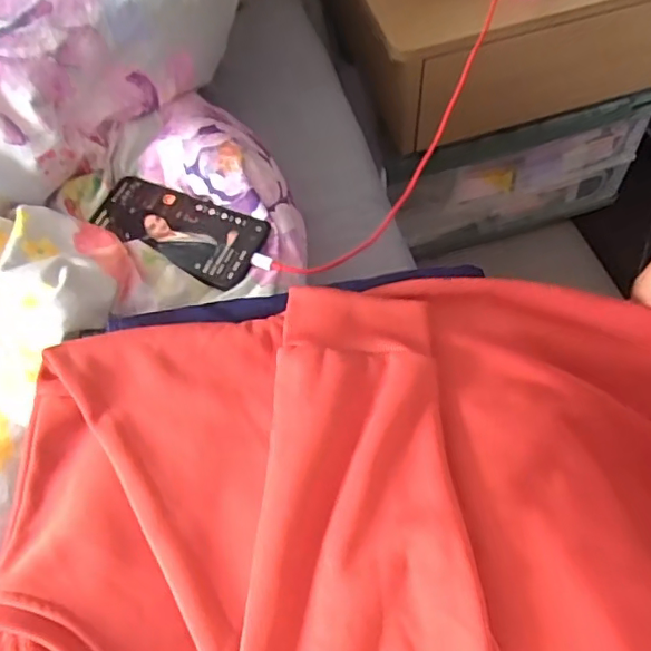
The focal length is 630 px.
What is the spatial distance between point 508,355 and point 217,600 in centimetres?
26.4

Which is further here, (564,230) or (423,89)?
(564,230)

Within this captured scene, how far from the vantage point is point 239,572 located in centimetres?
40.0

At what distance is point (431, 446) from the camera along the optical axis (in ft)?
1.32

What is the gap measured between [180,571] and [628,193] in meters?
1.09

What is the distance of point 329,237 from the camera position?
27.41 inches

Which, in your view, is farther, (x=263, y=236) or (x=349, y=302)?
(x=263, y=236)

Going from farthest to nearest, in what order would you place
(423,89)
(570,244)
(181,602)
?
(570,244) → (423,89) → (181,602)

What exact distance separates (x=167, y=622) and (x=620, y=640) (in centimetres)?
26.5

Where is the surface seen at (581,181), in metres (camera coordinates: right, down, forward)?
(0.459, -0.259, 1.135)

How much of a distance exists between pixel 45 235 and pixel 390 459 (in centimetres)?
34.9

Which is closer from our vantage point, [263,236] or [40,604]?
[40,604]

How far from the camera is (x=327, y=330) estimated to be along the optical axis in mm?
453

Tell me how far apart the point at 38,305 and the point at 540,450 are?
1.277ft

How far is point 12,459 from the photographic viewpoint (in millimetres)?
456

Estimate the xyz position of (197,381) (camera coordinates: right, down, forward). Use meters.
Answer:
(-0.091, 0.040, 0.450)

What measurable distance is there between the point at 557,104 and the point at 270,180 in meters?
0.55

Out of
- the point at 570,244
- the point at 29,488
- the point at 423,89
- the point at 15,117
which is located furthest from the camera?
the point at 570,244

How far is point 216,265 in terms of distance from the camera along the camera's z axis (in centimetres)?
57.3

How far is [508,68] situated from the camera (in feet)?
2.77

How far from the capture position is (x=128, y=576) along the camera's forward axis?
1.316 feet

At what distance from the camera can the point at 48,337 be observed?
478mm

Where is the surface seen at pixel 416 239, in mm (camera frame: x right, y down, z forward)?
(165, -157, 1147)
